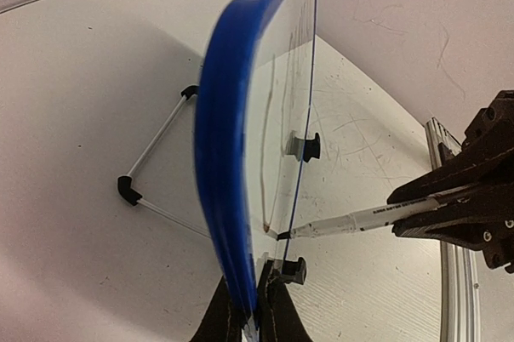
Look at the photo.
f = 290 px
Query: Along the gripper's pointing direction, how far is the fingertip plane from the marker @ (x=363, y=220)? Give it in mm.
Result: Approx. 29 mm.
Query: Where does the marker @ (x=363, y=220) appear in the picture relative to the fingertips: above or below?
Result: In the picture, the marker @ (x=363, y=220) is above the fingertips.
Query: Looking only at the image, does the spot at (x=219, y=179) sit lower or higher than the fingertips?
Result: The spot at (x=219, y=179) is higher in the image.
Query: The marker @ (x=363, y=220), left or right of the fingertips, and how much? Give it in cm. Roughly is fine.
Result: I'd say 5 cm to the right.
